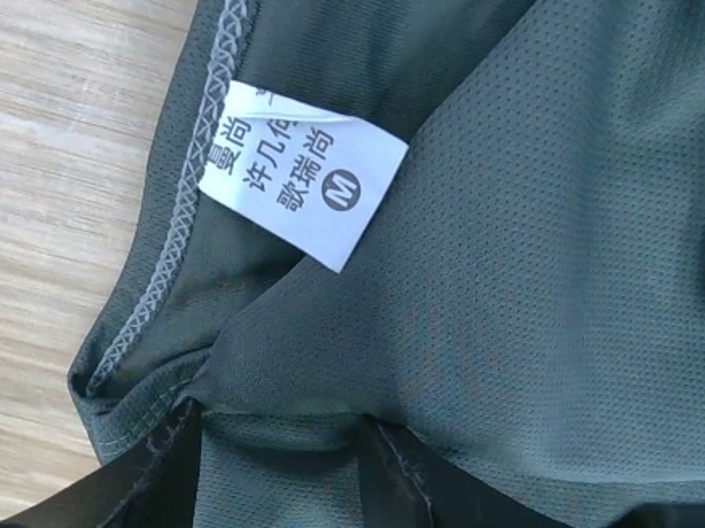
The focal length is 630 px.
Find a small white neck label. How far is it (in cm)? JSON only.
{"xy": [308, 171], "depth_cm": 12.0}
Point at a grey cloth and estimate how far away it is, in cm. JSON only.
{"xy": [562, 298], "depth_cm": 12.8}
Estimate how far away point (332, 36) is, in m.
0.115
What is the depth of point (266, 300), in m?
0.134
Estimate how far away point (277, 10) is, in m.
0.112
